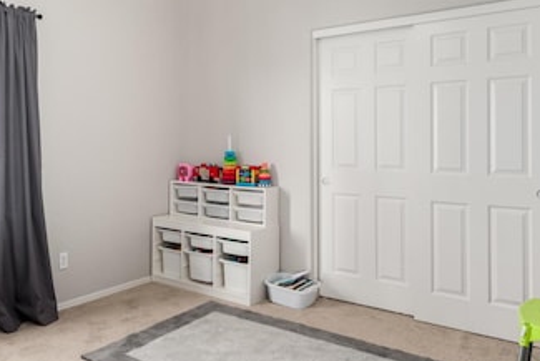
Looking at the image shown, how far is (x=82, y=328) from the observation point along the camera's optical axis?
3.25 m

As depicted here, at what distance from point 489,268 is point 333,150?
4.05 ft

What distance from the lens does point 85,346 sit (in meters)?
2.98

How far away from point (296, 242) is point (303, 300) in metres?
0.49

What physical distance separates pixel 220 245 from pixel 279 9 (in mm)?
1896

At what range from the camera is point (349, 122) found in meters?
3.95

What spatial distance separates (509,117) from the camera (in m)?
3.39

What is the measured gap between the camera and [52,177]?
347 cm

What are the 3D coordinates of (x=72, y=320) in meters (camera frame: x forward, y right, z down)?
(3.38, -1.30, 0.92)

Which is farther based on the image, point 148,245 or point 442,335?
point 148,245

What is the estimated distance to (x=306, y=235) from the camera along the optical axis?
4.13m

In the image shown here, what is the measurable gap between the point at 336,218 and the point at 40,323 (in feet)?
7.19

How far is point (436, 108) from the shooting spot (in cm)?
362

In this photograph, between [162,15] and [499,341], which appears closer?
[499,341]

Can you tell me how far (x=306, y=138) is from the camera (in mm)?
4061

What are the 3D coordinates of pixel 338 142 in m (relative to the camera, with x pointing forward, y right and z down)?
(4.01, 0.48, -0.29)

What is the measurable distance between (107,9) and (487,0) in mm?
2586

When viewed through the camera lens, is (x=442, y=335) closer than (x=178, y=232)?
Yes

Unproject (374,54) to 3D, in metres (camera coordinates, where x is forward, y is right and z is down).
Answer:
(3.81, 0.72, -0.90)

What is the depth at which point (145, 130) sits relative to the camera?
4.26m

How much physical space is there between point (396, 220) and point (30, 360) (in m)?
2.50
